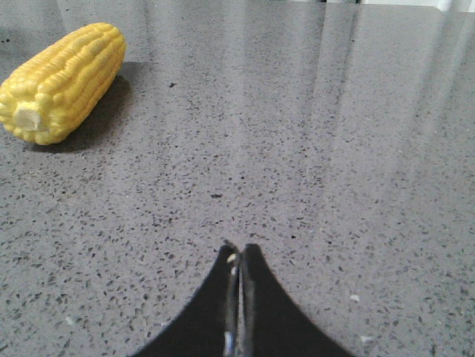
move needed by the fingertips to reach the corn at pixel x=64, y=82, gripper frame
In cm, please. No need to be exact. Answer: left 11; up 4; forward 13
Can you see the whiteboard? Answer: no
